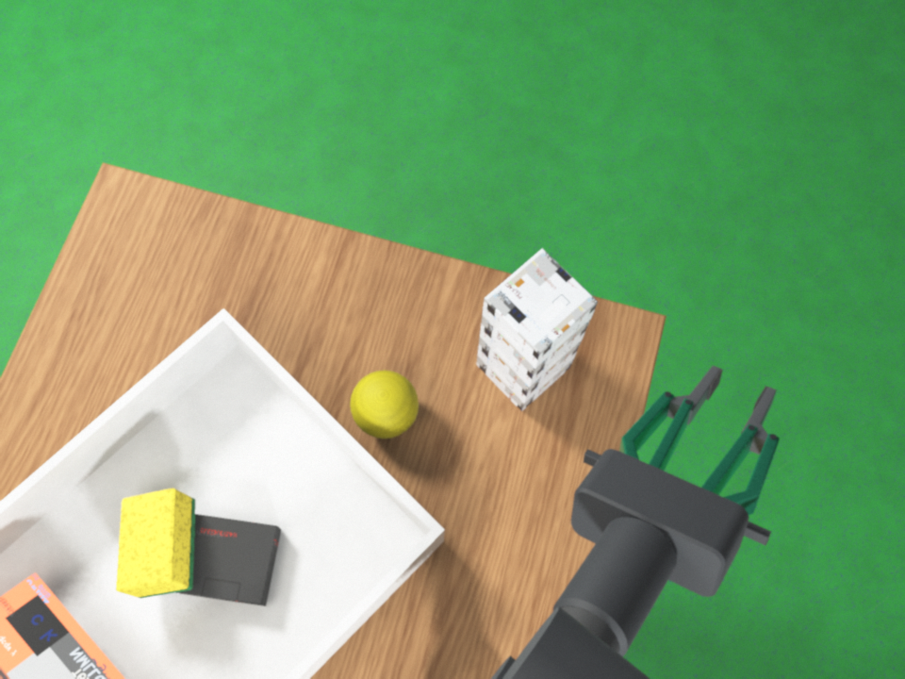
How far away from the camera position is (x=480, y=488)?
3.037ft

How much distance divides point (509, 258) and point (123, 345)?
88.6 cm

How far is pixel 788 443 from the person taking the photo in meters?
1.612

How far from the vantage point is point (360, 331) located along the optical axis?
0.979 meters

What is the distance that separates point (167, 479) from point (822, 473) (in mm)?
1135

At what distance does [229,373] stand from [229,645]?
26.5cm

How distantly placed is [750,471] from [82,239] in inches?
44.42

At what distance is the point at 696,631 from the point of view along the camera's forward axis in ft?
4.944

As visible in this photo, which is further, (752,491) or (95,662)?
(95,662)

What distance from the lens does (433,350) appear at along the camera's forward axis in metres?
0.973

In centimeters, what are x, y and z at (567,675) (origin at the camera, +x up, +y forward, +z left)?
(-12.4, 34.6, -4.2)

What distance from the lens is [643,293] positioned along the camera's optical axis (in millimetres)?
1702

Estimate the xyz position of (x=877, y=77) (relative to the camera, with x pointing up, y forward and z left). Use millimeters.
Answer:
(520, 1864, -844)

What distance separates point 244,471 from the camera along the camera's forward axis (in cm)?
92.5

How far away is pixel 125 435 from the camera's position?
3.015 ft

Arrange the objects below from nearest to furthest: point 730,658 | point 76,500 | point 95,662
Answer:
point 95,662 < point 76,500 < point 730,658

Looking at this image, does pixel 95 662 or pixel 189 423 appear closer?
pixel 95 662
